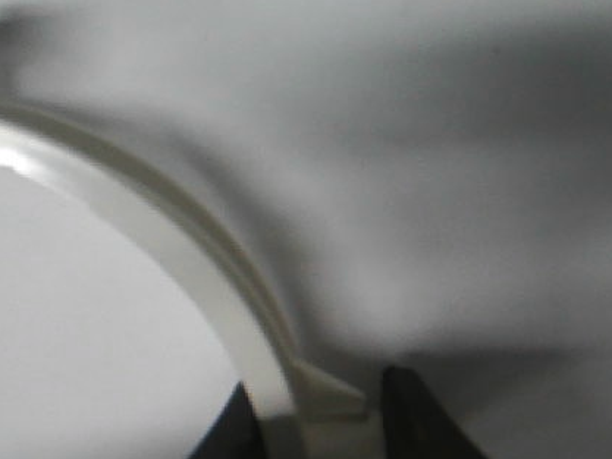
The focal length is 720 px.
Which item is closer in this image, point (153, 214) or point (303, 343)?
point (153, 214)

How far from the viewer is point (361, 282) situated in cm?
12.4

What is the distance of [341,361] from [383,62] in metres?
0.051

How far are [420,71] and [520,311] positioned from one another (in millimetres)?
43

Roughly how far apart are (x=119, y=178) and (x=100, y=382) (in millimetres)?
52

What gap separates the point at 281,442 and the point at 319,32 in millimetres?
65

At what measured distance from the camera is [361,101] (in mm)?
119

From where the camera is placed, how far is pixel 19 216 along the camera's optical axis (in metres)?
0.132

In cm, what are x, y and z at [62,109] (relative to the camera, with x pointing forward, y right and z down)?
(12.6, -4.2, -2.1)

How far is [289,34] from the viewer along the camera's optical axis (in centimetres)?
12.1

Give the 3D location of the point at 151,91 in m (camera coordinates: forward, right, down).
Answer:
(0.126, -0.027, -0.024)

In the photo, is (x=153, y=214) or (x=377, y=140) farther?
(x=377, y=140)

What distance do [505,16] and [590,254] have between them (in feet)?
0.132

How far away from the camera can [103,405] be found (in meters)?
0.135

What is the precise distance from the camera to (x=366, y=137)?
4.72 inches

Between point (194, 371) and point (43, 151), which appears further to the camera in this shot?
point (194, 371)

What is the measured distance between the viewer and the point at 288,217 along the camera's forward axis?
12.5cm

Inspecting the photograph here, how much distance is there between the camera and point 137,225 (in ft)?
0.323

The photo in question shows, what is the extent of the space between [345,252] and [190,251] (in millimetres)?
34

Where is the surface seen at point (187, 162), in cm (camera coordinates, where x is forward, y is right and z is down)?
(12.6, -2.1, -1.2)

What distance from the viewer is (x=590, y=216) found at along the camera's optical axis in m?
0.115
